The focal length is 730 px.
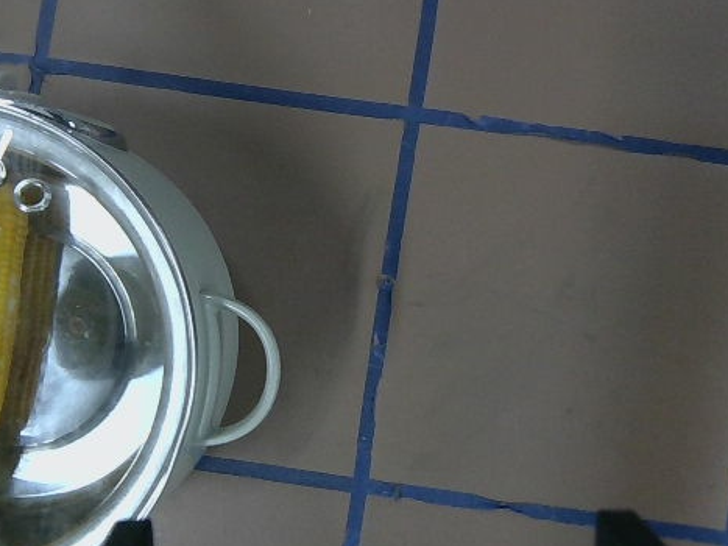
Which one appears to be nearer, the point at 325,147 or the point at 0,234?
the point at 0,234

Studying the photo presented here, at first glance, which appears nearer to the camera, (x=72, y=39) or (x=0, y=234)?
(x=0, y=234)

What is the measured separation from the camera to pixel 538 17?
464mm

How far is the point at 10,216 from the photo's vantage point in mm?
373

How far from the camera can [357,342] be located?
1.512ft

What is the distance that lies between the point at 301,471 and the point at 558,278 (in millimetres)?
203

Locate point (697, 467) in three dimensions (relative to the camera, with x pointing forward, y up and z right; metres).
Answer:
(0.470, -0.122, 0.209)

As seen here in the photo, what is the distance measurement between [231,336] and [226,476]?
123mm

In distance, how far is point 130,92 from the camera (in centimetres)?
45.4

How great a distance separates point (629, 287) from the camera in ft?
1.534

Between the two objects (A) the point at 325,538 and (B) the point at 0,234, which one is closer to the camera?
(B) the point at 0,234

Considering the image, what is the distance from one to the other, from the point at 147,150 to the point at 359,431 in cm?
22.4

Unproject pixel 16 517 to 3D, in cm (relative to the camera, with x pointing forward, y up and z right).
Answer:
(38.1, -13.2, -18.8)

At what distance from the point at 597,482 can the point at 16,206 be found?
383 mm

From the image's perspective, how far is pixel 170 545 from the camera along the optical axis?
1.500ft

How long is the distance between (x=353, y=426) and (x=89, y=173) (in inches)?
9.04

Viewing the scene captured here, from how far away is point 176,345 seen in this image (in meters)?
0.330

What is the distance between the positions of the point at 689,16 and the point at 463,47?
143 mm

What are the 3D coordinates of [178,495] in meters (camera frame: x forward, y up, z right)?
(0.458, -0.142, -0.118)

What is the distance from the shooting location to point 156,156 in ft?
1.492

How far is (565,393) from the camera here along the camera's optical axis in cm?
46.7
